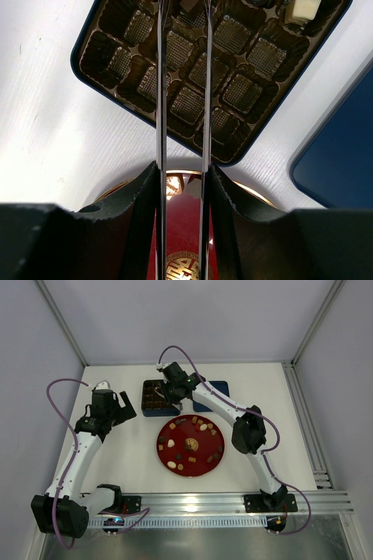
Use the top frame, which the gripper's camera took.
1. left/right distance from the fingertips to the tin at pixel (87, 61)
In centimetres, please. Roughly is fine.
left by 9
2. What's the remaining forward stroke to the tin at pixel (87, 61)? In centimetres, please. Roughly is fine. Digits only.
12
